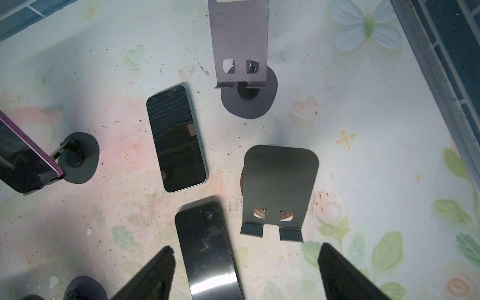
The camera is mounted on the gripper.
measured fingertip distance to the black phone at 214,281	7.2 inches
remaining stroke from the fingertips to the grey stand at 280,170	3.0 inches
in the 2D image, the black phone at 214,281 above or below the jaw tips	below
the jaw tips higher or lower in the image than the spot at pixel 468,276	higher
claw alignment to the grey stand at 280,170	1.4 inches right, 0.2 inches up
